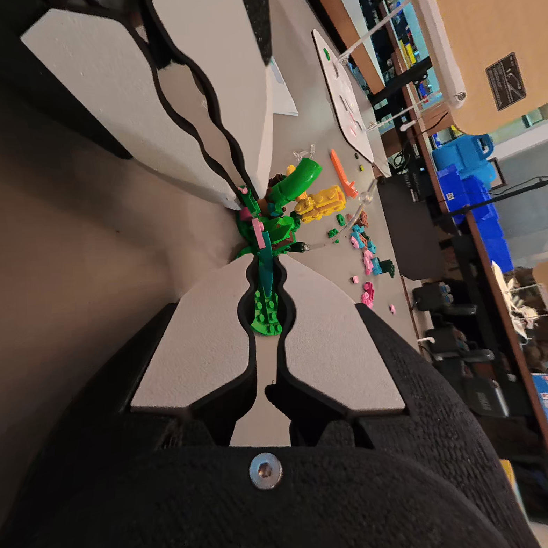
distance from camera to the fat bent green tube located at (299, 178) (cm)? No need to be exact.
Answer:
19cm
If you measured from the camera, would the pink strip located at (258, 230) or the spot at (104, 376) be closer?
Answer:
the spot at (104, 376)
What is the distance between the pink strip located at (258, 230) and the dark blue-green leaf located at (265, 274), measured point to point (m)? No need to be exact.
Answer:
0.02m
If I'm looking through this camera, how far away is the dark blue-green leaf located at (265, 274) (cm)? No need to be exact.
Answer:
14cm
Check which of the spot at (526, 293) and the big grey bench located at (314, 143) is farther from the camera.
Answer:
the spot at (526, 293)
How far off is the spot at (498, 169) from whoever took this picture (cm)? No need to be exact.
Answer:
233cm
